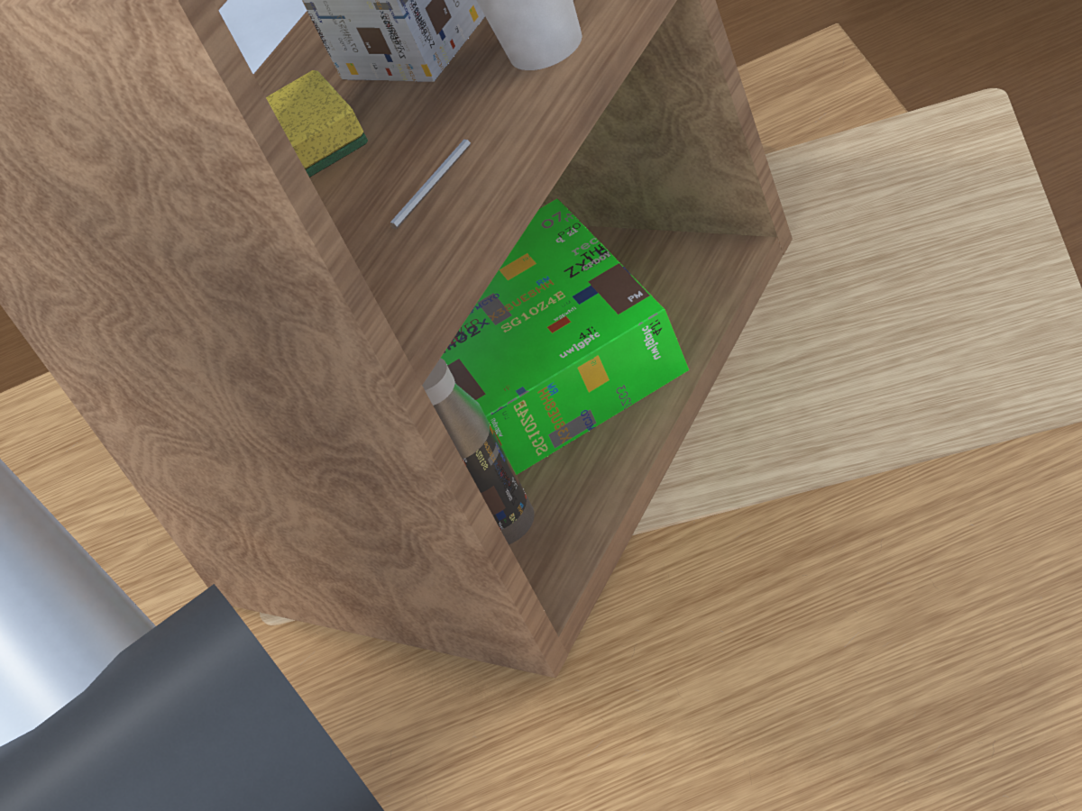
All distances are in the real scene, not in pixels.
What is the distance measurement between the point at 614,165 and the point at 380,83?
22.3 centimetres

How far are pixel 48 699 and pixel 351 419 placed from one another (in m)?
0.41

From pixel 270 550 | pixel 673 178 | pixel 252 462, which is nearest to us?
pixel 252 462

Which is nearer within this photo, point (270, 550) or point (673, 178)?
point (270, 550)

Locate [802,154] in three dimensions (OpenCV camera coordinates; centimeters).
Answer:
(19.8, -19.0, 135.2)

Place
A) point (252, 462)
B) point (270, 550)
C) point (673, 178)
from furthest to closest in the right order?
point (673, 178) > point (270, 550) > point (252, 462)

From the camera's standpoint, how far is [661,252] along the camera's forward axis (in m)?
1.30

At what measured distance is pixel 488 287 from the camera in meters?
1.24

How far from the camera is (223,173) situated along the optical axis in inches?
32.92

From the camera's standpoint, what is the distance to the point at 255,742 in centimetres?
52.2

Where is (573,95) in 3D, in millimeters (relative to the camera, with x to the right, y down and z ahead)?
(19, -181, 1043)

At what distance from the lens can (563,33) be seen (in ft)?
3.49

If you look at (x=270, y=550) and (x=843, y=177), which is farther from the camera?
(x=843, y=177)

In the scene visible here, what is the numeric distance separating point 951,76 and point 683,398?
160.8cm

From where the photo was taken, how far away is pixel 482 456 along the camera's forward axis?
1.09m

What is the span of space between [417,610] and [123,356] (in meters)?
0.23

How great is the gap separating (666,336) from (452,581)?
0.24m

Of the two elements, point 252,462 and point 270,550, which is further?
point 270,550

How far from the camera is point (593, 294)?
1197 millimetres

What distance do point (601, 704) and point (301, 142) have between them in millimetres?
378

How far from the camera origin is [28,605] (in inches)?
22.74

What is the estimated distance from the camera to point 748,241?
127.3cm

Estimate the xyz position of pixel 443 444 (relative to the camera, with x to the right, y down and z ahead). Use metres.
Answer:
(-0.052, 0.021, 0.951)
